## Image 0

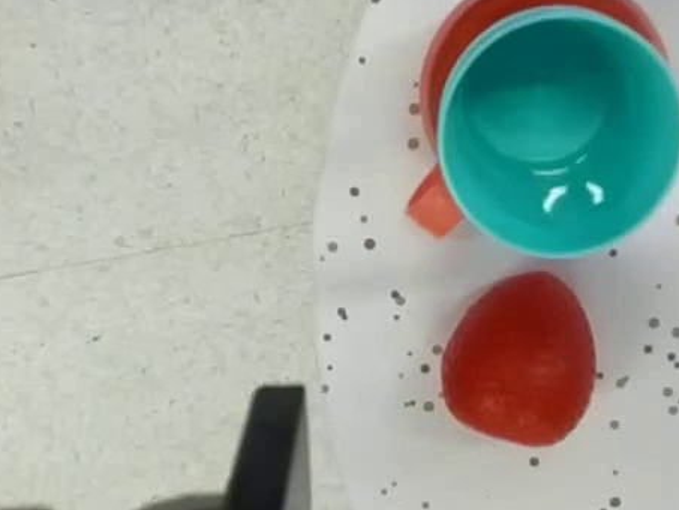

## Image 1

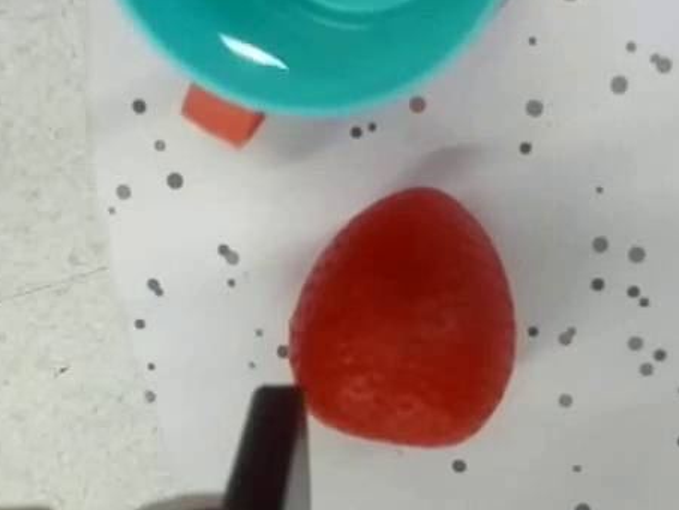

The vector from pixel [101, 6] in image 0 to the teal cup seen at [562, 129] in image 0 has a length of 649 mm.
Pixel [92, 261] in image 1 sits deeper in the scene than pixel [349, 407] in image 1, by 628 mm.
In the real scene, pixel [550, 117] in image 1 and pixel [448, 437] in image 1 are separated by 64 mm, point to point.
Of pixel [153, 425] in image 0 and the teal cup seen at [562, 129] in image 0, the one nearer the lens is the teal cup seen at [562, 129] in image 0.
